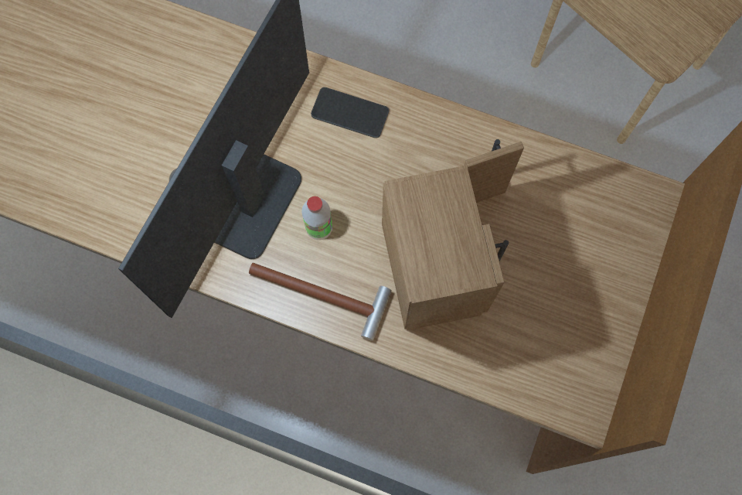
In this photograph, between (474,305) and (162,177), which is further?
(162,177)

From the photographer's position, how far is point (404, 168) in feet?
6.341

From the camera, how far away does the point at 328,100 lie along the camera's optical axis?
196.8 cm

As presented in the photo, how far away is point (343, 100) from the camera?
1.968m

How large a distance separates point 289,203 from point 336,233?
0.120 metres

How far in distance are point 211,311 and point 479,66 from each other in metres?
1.186

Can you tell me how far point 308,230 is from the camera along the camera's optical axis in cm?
185.4

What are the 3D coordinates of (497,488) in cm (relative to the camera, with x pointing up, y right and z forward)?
(-69.8, 36.6, 260.9)

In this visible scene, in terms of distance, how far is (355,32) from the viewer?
302.3 centimetres

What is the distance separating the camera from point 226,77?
1.993m

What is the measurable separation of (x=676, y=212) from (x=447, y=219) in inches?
22.39

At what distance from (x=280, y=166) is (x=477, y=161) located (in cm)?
46.8

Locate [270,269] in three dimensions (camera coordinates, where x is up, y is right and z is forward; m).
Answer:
(-0.045, -0.207, 1.848)

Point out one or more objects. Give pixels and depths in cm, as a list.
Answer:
- monitor (226, 169): 164.8 cm
- bottle (317, 218): 177.3 cm

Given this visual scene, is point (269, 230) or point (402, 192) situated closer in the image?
point (402, 192)

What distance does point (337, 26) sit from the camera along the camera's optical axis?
302.9cm

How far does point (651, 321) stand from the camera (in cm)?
175.7

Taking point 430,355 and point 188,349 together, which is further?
point 188,349
